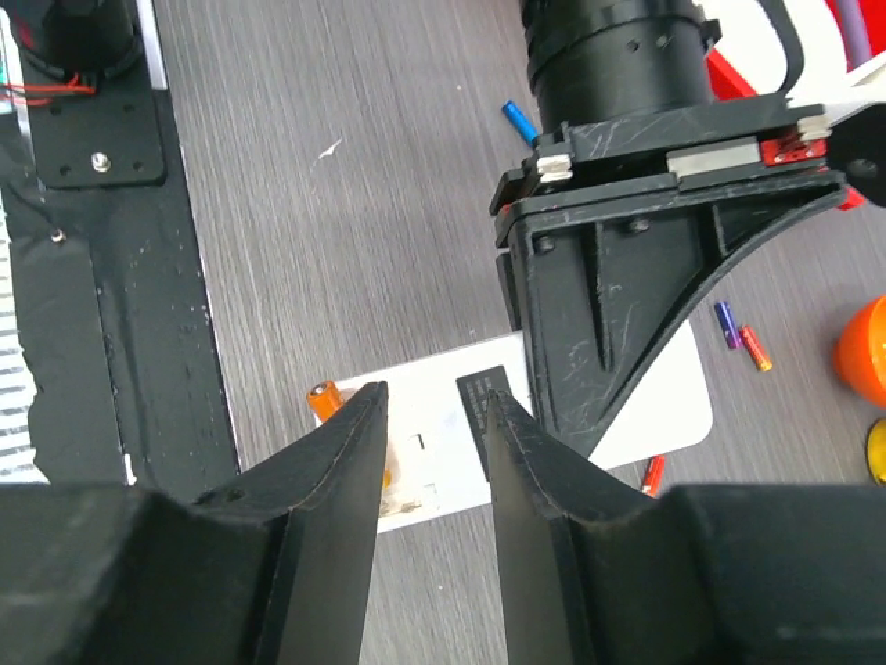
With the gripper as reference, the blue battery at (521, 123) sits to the right.
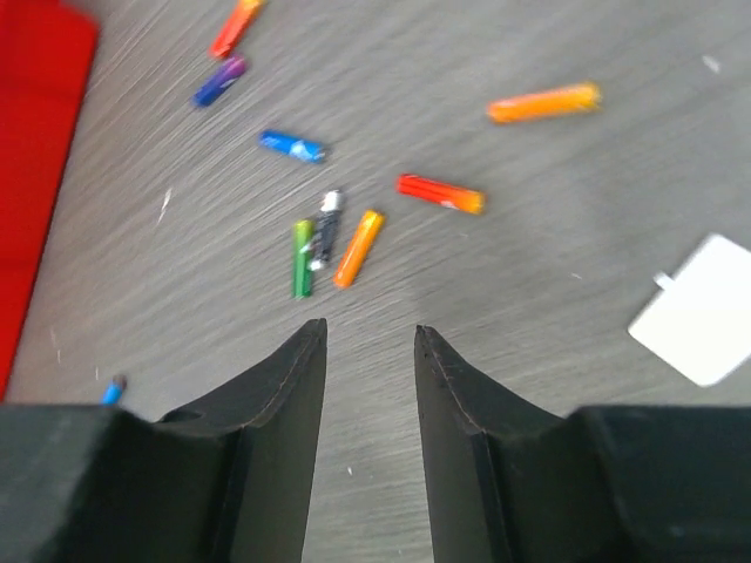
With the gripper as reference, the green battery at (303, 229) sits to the left.
